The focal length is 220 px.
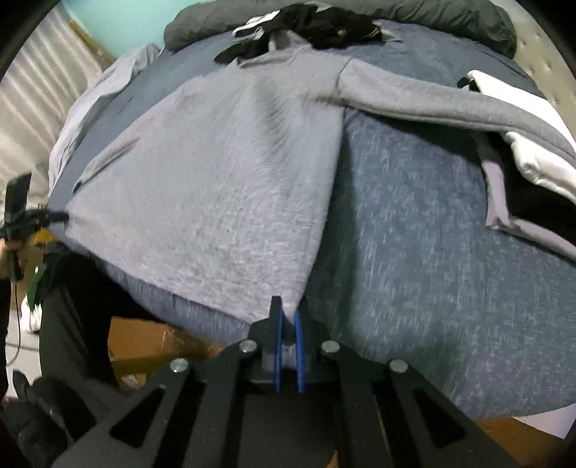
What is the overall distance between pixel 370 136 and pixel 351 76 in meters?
0.144

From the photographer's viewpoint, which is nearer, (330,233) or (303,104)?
(330,233)

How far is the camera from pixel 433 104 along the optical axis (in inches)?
7.73

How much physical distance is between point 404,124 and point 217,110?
33.1 cm

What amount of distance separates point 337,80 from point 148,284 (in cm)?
44.5

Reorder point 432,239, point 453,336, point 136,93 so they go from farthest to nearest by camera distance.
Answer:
point 136,93
point 432,239
point 453,336

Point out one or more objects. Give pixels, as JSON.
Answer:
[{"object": "sweater", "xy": [215, 162]}]

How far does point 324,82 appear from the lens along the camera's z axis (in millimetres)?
309

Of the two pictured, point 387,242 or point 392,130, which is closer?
point 387,242

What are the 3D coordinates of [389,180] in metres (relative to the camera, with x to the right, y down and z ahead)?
(0.121, -0.078, 0.232)

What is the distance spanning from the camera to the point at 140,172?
338 millimetres

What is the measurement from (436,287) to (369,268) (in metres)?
0.075

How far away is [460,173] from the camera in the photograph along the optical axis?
0.690ft

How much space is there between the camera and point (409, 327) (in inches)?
6.95

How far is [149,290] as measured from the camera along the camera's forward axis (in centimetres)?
25.4

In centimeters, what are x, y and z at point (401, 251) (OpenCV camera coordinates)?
(11.7, 0.5, 20.3)

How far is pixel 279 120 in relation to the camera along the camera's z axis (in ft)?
0.973

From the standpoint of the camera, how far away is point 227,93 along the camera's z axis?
0.368m
